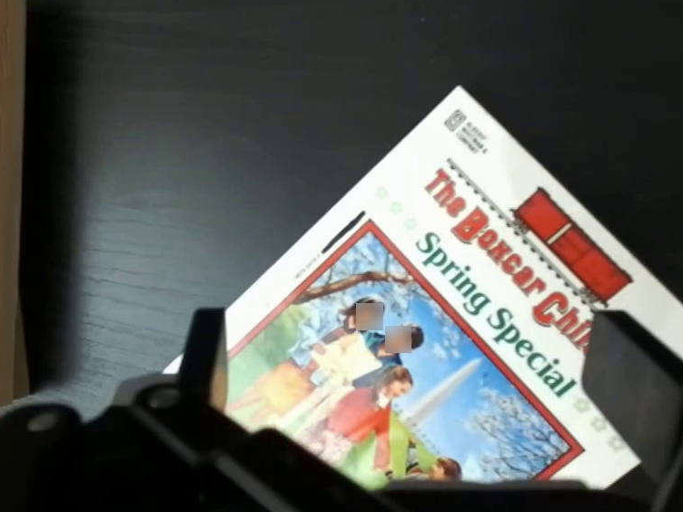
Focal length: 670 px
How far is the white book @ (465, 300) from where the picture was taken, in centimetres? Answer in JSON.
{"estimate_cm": 24.3}
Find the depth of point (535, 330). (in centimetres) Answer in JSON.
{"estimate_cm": 23.8}
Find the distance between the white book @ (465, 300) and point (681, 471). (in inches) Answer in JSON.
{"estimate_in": 5.8}
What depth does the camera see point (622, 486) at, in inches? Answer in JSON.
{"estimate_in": 9.5}
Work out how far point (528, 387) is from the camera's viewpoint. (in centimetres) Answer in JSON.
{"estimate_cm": 23.9}
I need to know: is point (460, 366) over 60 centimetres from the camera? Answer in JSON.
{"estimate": false}
